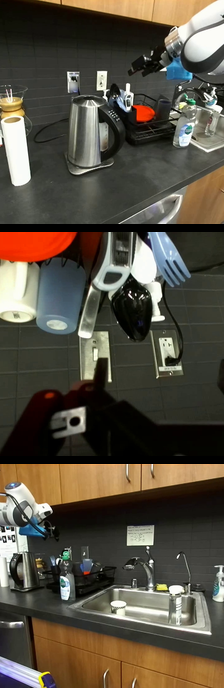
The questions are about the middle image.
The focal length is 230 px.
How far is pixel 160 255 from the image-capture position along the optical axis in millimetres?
220

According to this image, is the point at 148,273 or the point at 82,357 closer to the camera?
the point at 148,273

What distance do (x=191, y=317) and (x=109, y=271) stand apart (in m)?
0.363

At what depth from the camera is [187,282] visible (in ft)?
1.843

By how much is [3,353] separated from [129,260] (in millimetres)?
338

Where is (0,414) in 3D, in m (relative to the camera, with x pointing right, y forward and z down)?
(-0.199, 0.420, 0.126)

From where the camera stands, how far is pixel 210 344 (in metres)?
0.519

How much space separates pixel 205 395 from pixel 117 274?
37.0 cm

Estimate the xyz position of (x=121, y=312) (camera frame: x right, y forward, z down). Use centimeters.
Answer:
(1.2, 28.5, -4.0)

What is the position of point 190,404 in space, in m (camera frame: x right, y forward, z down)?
(0.166, 0.473, 0.128)

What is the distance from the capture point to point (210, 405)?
0.478m

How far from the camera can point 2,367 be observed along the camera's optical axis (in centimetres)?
44.3

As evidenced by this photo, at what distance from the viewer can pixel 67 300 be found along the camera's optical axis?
0.408 metres

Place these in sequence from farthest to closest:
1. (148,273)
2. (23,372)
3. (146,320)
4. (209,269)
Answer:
(209,269) → (23,372) → (146,320) → (148,273)

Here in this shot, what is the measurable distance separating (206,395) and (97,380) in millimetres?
425

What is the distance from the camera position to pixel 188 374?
0.492m

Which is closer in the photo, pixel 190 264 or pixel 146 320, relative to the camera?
pixel 146 320

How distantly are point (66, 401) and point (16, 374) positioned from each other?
36.7 centimetres

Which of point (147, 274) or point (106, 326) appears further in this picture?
point (106, 326)

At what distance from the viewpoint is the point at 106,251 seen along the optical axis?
0.711 feet

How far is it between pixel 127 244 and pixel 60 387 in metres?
0.314

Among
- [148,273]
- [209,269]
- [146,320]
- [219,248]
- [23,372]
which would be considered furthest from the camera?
[209,269]

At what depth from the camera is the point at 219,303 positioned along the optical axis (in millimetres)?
556
